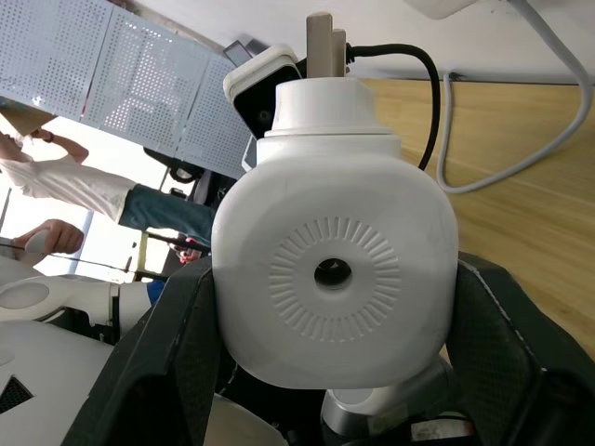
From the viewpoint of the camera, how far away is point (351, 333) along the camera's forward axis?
0.281 feet

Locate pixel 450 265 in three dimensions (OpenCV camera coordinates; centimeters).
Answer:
(3.4, 0.9, 8.2)

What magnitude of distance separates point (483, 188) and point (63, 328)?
43.0 cm

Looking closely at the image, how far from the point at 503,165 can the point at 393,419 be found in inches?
12.97

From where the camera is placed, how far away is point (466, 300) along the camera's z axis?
0.081 m

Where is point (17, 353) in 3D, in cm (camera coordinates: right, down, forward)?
(-19.4, 8.8, 24.8)

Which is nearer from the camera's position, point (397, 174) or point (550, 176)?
point (397, 174)

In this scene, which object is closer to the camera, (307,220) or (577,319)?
(307,220)

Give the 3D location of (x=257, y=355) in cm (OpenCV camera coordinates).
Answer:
(-1.0, 3.1, 8.6)

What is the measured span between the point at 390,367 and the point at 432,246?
0.102 feet

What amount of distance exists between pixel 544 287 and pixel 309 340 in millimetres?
307

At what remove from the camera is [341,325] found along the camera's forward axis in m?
0.085

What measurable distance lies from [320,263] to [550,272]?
0.310 meters

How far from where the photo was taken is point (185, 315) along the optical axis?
68 mm

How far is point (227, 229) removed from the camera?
7.9cm

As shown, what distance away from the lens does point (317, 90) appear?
8.3cm

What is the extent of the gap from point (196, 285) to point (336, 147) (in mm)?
43

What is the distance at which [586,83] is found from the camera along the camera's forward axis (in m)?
0.268

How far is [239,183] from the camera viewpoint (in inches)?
3.18

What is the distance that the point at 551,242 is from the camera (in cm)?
31.3
